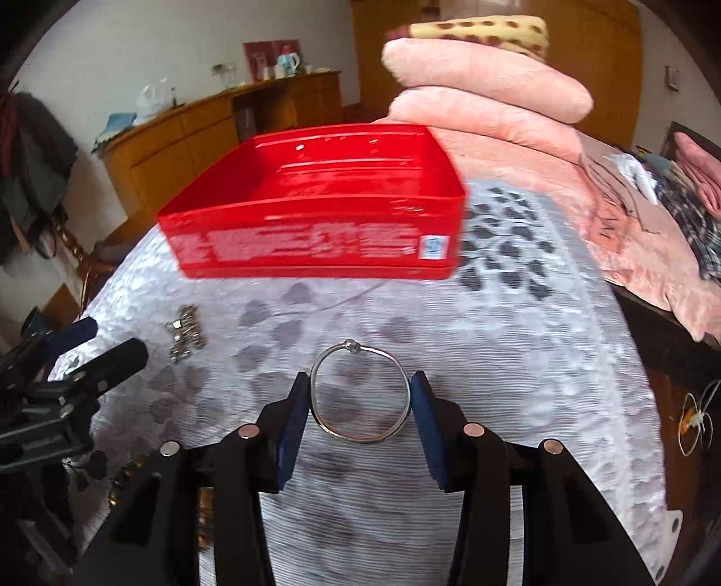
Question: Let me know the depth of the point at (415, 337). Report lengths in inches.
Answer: 7

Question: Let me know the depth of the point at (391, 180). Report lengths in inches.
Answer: 13

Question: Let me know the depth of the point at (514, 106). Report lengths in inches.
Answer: 22

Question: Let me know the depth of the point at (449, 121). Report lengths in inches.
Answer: 26

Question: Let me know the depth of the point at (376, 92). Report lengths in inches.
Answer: 119

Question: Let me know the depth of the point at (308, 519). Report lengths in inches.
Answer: 4

